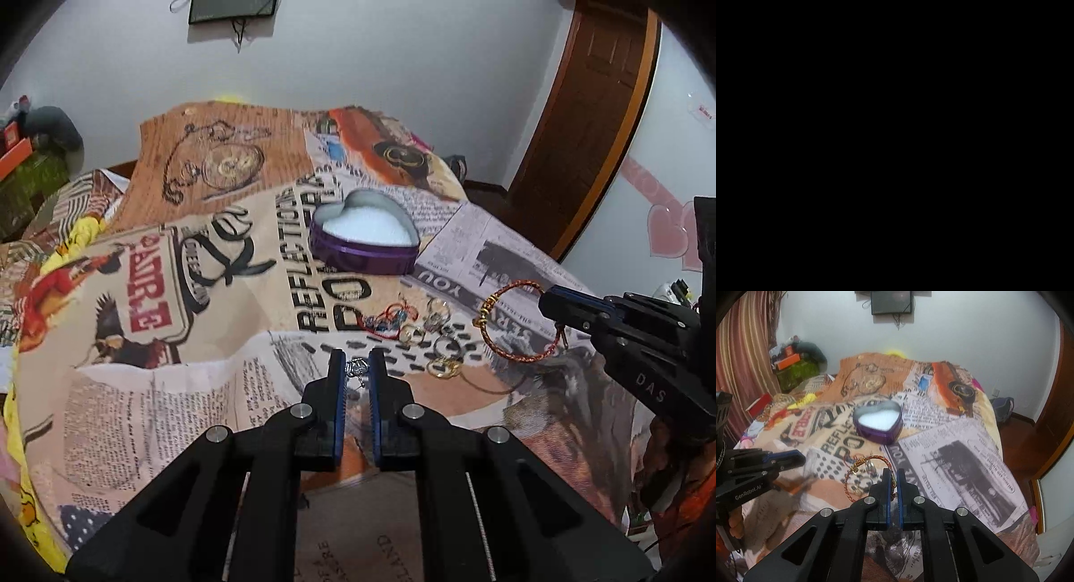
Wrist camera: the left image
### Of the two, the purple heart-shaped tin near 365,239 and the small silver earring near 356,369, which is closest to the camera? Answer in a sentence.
Weighing the purple heart-shaped tin near 365,239 against the small silver earring near 356,369 for camera distance, the nearer is the small silver earring.

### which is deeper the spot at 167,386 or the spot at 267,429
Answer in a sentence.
In this photo, of the spot at 167,386 and the spot at 267,429, the more distant one is the spot at 167,386.

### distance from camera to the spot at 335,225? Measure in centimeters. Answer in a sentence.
From the viewpoint of this photo, the spot at 335,225 is 25.4 cm away.

